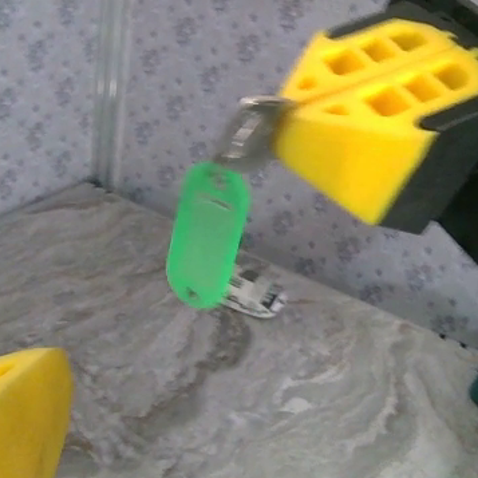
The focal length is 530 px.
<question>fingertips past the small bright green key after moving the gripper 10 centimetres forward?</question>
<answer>Yes.</answer>
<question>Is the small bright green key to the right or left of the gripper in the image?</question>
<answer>left</answer>
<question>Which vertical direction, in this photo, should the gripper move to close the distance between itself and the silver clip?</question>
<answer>up</answer>
